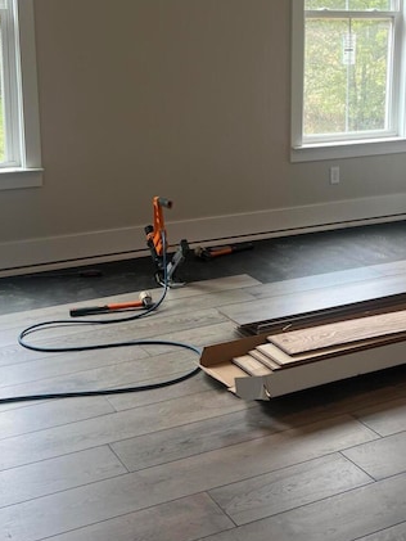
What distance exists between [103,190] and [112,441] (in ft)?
7.55

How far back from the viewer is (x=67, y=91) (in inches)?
178

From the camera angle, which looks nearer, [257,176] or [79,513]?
[79,513]

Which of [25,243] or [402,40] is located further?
[402,40]

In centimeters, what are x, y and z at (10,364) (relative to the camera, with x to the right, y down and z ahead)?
(-80, 38, 339)

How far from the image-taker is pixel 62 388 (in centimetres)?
316

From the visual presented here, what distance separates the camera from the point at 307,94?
530 centimetres

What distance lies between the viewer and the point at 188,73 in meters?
4.81

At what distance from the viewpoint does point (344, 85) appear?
5.42 m

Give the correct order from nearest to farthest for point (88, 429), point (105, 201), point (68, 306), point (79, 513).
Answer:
point (79, 513) < point (88, 429) < point (68, 306) < point (105, 201)

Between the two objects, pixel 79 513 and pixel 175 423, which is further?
pixel 175 423

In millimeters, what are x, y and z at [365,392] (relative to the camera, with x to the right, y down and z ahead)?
(640, 474, 3084)

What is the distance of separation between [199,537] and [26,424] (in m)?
0.91

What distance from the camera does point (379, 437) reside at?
9.03 feet

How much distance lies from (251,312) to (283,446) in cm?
125

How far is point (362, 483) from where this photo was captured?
249cm

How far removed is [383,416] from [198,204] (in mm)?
2495

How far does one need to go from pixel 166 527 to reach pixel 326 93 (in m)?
3.76

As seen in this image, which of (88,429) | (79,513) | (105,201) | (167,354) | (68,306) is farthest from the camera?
(105,201)

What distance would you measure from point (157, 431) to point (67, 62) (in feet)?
8.22

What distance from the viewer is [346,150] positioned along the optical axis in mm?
5462

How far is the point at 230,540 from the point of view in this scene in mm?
2251

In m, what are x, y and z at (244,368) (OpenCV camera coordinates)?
(0.16, 0.37, 3.03)
